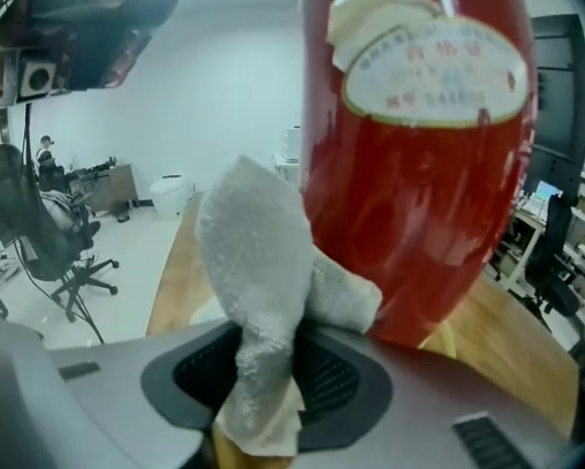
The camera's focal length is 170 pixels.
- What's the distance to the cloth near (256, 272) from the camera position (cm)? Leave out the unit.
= 8
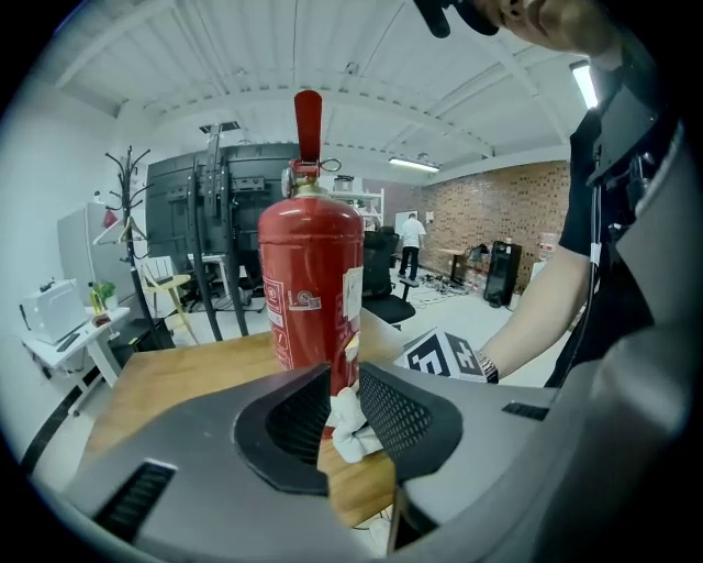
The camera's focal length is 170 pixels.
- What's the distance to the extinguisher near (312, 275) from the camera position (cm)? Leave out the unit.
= 15
